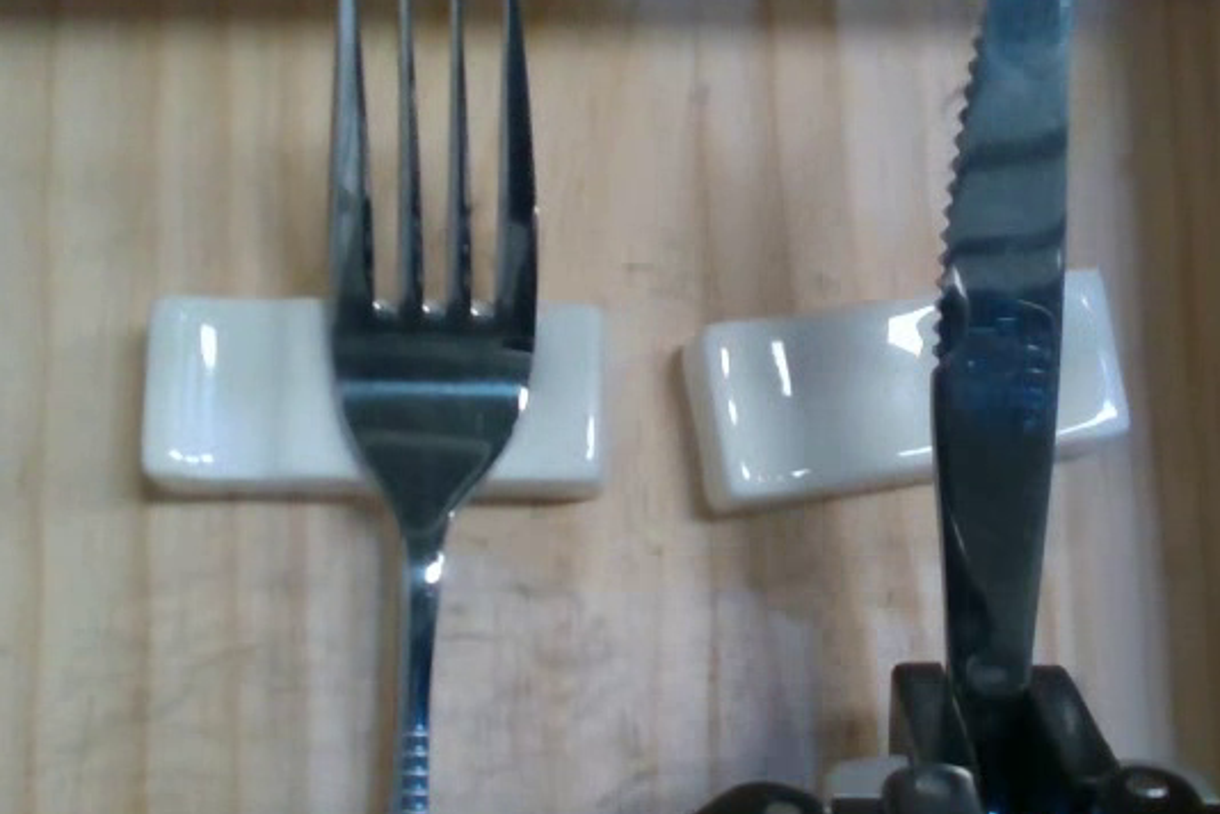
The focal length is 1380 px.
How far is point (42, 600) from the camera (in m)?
0.238
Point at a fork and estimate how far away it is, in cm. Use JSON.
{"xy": [428, 376], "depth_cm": 22.8}
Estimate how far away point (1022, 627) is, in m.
0.174
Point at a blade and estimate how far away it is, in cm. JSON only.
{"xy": [997, 371], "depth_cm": 17.0}
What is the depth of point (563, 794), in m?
0.243
